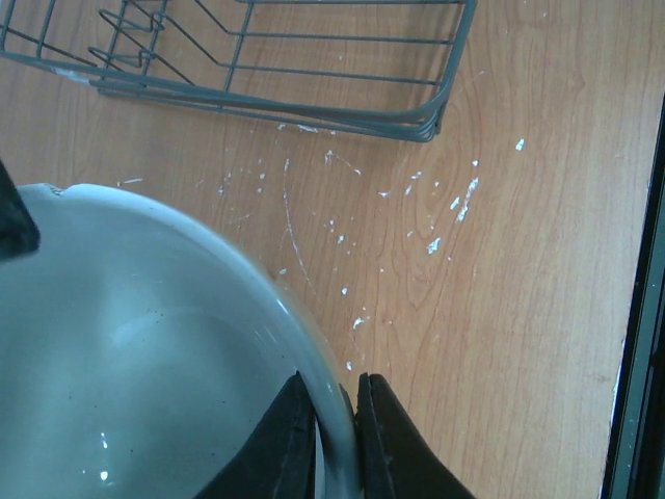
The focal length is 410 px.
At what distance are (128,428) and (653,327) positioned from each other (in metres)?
0.29

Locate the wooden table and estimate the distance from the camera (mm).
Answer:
(499, 260), 281 mm

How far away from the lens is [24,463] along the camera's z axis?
0.12 meters

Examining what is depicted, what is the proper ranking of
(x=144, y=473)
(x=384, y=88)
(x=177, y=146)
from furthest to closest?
(x=177, y=146) → (x=384, y=88) → (x=144, y=473)

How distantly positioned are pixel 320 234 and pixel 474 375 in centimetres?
15.4

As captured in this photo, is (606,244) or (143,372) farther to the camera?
(606,244)

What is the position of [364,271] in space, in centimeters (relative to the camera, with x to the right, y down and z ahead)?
(2.7, 1.6, 31.4)

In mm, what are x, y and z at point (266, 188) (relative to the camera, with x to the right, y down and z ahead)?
(-54, -53, 350)

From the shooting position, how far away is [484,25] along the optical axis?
29.8 cm

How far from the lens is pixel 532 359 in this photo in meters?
0.27

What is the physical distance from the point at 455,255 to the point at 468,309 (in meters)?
0.04

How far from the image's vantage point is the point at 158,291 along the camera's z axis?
0.12m

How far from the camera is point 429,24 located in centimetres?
31.3

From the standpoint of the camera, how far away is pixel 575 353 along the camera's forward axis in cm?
26.0

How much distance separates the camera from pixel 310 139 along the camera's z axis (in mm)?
340

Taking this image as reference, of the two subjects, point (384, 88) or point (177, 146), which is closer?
point (384, 88)

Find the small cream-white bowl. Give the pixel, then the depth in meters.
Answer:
(135, 352), 0.130 meters

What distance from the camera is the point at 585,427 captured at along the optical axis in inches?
10.02

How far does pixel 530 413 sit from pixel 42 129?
1.830 feet
